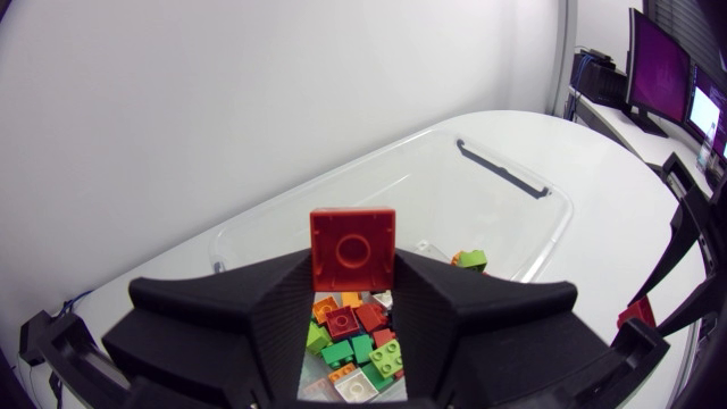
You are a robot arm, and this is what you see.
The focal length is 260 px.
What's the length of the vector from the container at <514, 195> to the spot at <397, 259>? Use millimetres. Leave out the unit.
207
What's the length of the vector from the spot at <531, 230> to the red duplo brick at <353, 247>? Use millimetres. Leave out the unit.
222
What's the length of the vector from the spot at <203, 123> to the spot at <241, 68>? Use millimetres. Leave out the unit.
110
